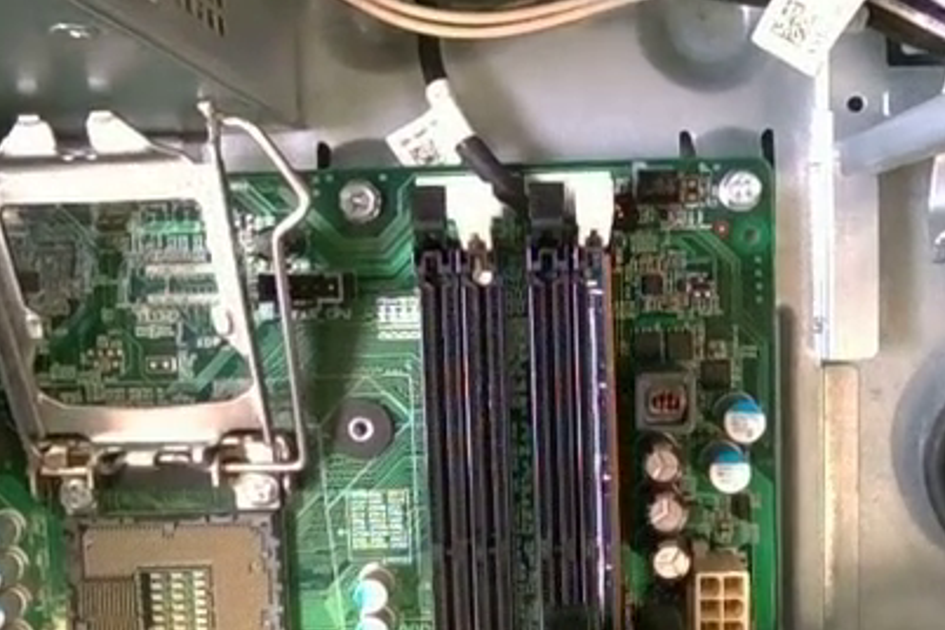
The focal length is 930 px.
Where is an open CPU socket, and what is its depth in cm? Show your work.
Position in the image: (177, 607)
Edge pixels: (75, 623), (281, 617)
Size in the image = √((281 − 75)² + (623 − 617)²) = 206 px
Physical size ≈ 4.1 cm
Depth = focal length × physical size / size in the image = 930 × 4.1 / 206 = 18.5 cm
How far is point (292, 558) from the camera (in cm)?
18.3
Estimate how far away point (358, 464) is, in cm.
18.1
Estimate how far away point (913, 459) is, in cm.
19.6
